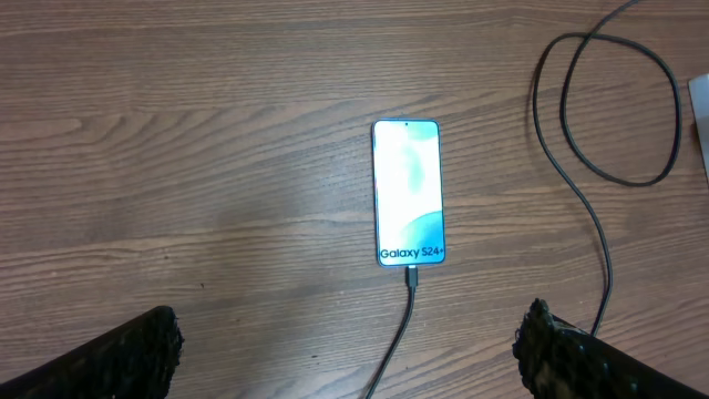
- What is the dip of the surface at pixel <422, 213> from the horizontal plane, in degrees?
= 1
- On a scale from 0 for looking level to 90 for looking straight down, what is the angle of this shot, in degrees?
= 80
